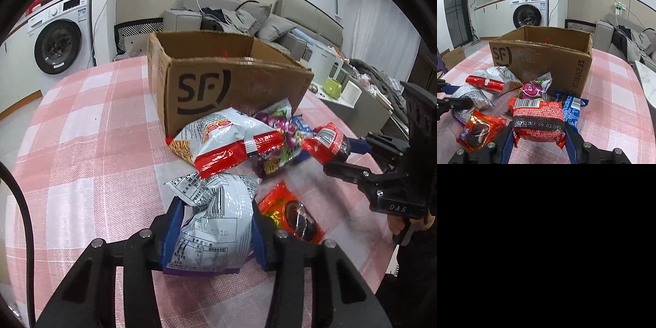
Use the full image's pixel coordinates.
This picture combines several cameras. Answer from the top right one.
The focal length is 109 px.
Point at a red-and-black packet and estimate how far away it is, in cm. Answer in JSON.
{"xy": [538, 115], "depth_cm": 10.7}
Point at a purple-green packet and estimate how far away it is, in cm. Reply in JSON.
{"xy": [534, 88], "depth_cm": 18.7}
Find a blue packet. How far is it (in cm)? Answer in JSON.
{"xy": [571, 108], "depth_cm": 19.0}
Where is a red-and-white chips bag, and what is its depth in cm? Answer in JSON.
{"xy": [493, 81], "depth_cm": 18.7}
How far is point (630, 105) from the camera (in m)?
0.222
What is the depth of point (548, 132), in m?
0.098
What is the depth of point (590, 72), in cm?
32.1
